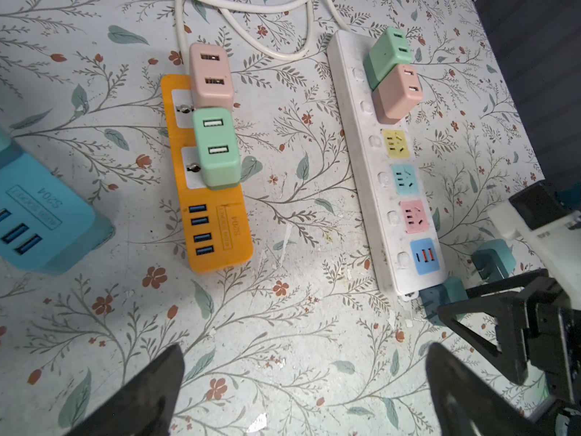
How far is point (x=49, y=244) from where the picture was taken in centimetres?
16.3 centimetres.
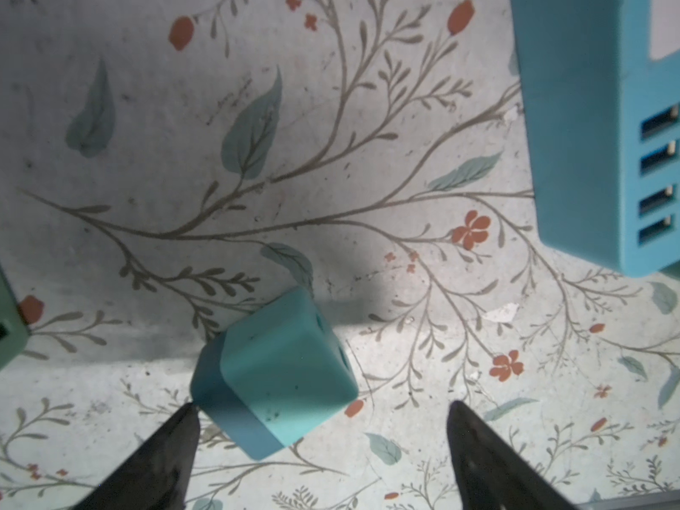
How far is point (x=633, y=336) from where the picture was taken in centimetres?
15.7 centimetres.
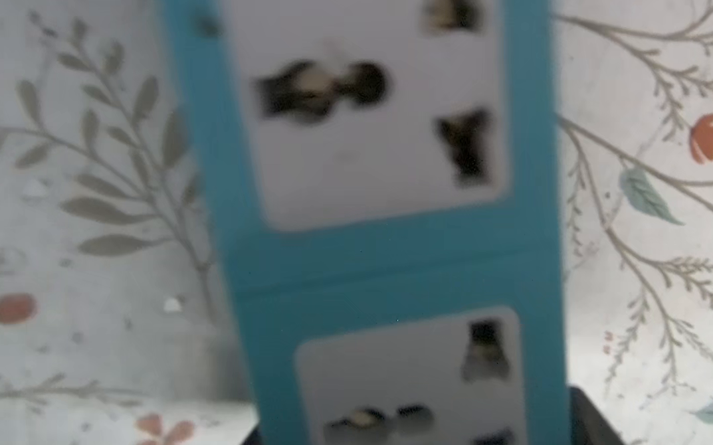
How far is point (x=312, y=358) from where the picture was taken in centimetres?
7.1 centimetres.
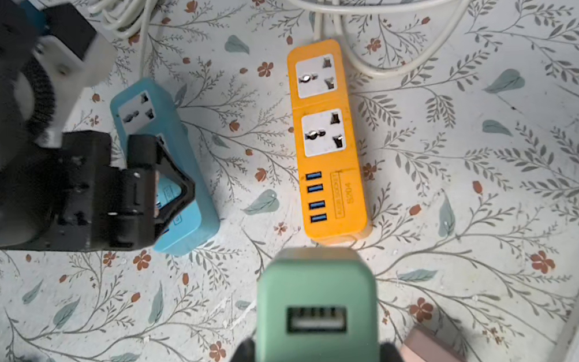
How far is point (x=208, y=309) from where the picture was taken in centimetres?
33.9 centimetres.
